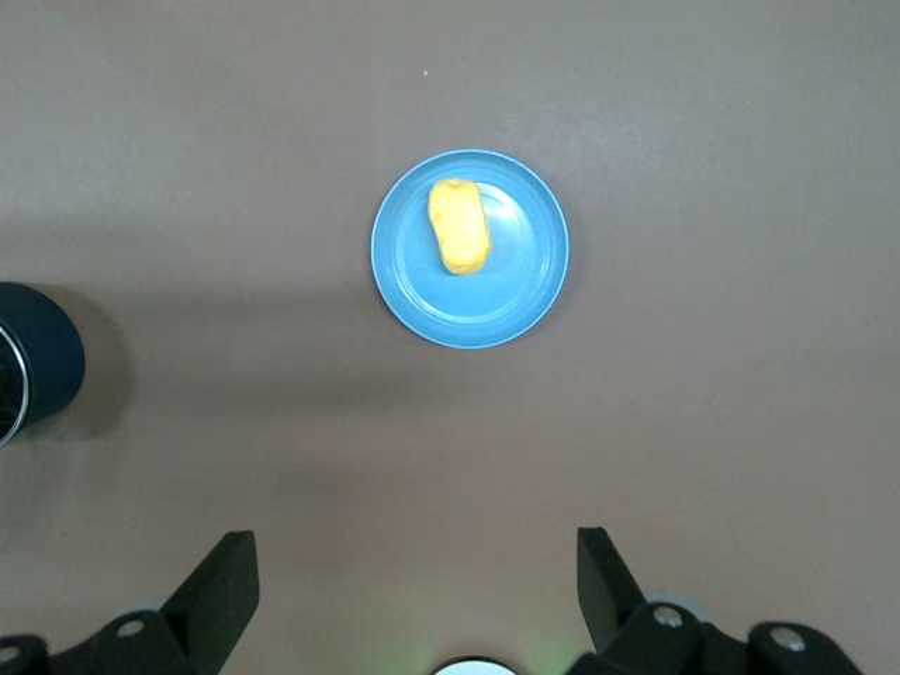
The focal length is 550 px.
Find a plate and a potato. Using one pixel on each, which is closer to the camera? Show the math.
Plate: pixel (528, 288), depth: about 56.4 cm
Potato: pixel (460, 227), depth: about 50.8 cm
Comparison: 50.8 < 56.4
Closer: potato
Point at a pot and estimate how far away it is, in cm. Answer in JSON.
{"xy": [35, 369], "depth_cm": 52.8}
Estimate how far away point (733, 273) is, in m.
0.56
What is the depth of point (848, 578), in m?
0.63
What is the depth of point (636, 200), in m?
0.55
